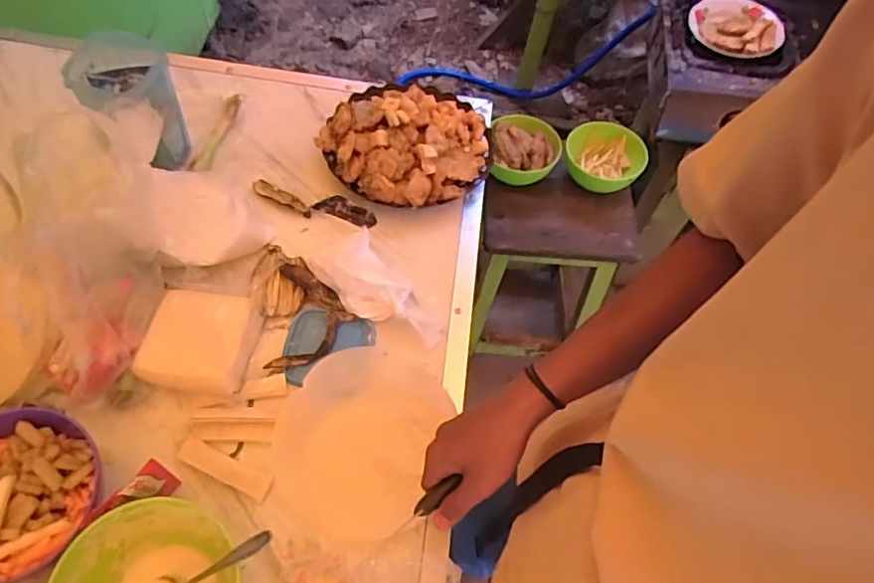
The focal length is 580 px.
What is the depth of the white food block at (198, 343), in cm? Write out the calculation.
Endpoints: (150, 323), (250, 357)
Physical size ≈ 11.8 cm
Apparent size = √((250 - 150)² + (357 - 323)²) = 106 px
Depth = focal length × physical size / apparent size = 580 × 11.8 / 106 = 64.6 cm
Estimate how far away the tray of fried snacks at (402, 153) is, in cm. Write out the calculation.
Endpoints: (315, 144), (490, 144)
Physical size ≈ 23.7 cm
Apparent size = 490 - 315 = 175 px
Depth = focal length × physical size / apparent size = 580 × 23.7 / 175 = 78.5 cm
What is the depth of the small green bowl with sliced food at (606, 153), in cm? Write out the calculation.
Endpoints: (564, 158), (649, 158)
Physical size ≈ 16.7 cm
Apparent size = 649 - 564 = 85 px
Depth = focal length × physical size / apparent size = 580 × 16.7 / 85 = 114.0 cm
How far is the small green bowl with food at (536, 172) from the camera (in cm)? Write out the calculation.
Endpoints: (493, 150), (562, 150)
Physical size ≈ 13.6 cm
Apparent size = 562 - 493 = 69 px
Depth = focal length × physical size / apparent size = 580 × 13.6 / 69 = 114.3 cm
